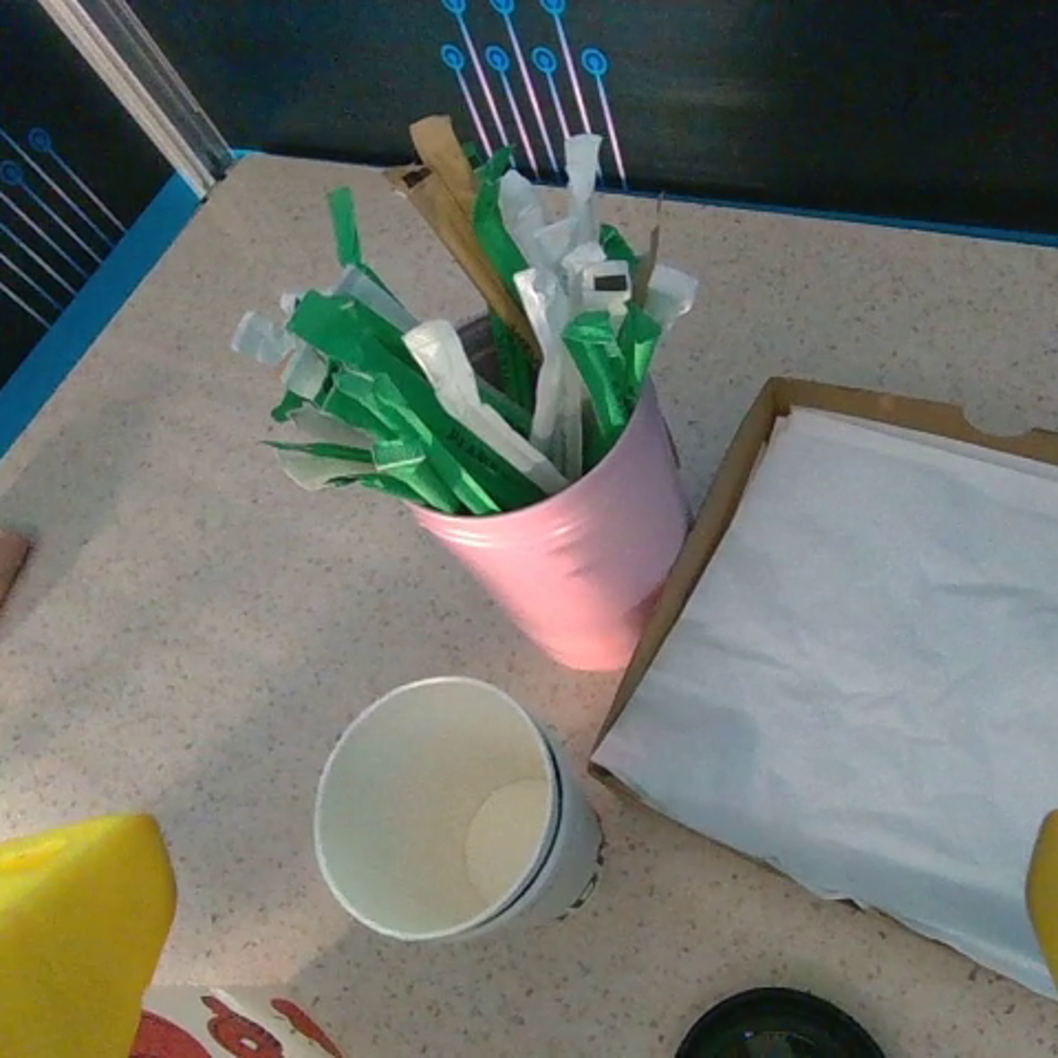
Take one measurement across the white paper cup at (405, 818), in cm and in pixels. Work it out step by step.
Physical span: about 9.2 cm
Edge pixels: (315, 840), (574, 779)
Span in pixels = sqrt((574 - 315)^2 + (840 - 779)^2) = 266 px
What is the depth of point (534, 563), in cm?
33.3
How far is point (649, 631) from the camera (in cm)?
38.2
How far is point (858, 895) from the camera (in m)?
0.316
